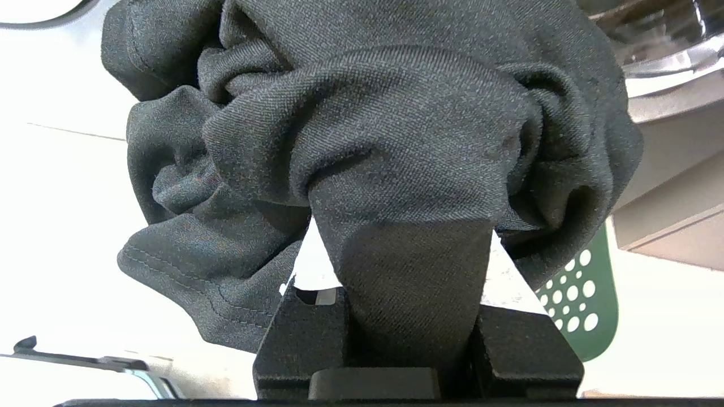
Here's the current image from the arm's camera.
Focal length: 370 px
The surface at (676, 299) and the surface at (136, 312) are 100.1 centimetres apart.
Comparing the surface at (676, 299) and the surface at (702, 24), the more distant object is the surface at (676, 299).
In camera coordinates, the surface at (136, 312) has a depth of 62.3 centimetres.
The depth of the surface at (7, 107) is 70.5 centimetres.
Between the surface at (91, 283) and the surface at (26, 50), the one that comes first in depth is the surface at (26, 50).
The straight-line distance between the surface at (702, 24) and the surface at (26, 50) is 85.0 centimetres.
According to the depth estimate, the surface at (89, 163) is 74.4 centimetres from the camera.
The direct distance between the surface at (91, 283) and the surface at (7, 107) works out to 40.2 centimetres.
